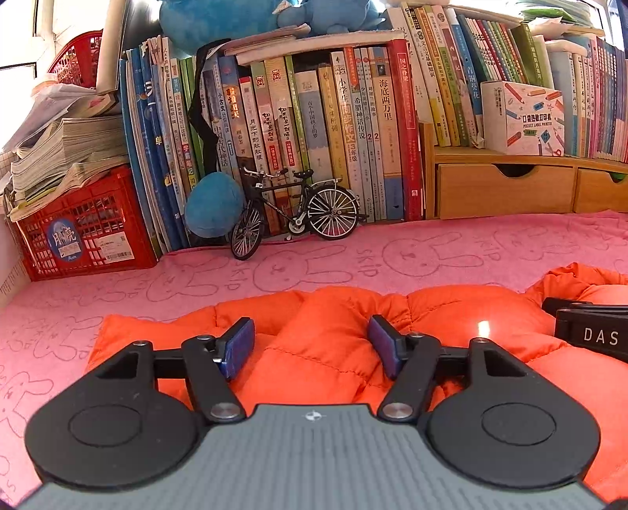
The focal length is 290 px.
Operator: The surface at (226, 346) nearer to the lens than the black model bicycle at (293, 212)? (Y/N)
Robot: Y
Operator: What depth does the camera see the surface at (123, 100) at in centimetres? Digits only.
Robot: 26.2
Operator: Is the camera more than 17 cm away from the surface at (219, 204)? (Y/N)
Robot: Y
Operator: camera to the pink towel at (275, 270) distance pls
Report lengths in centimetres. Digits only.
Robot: 29.9
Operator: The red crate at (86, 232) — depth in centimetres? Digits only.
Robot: 33.9
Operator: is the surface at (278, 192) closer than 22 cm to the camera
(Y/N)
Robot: N
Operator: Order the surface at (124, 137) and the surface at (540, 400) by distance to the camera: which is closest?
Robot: surface at (540, 400)
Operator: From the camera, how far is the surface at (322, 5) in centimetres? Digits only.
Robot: 25.9
